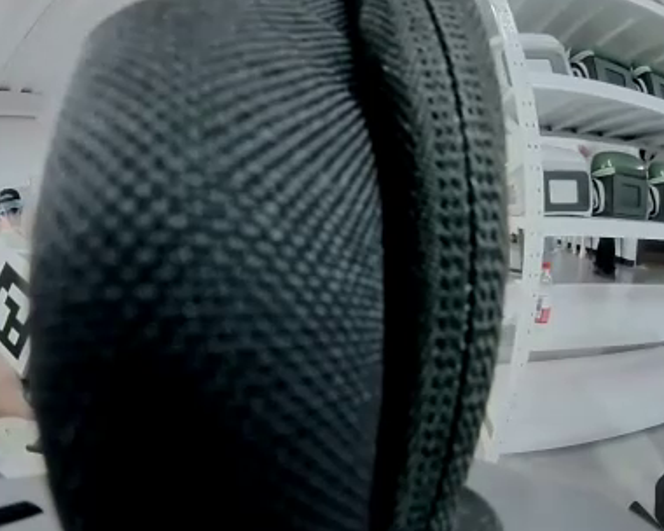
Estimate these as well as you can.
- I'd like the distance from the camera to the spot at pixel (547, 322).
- 28.8 in
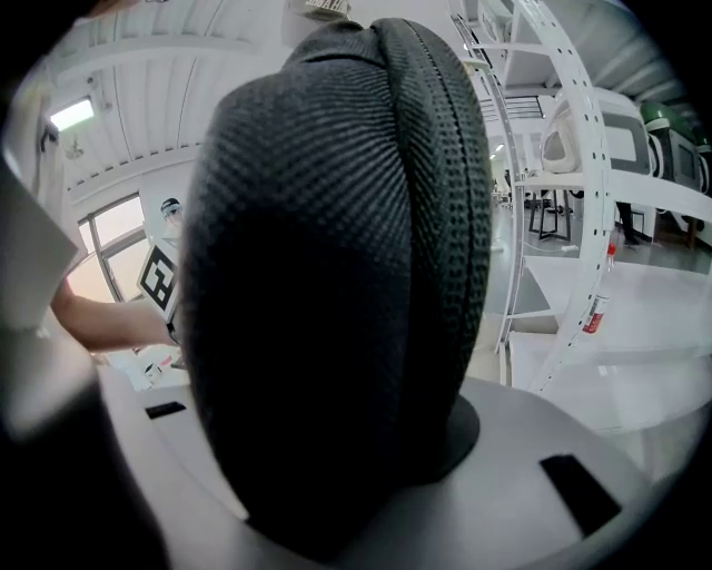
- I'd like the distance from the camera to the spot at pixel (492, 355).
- 33.2 in
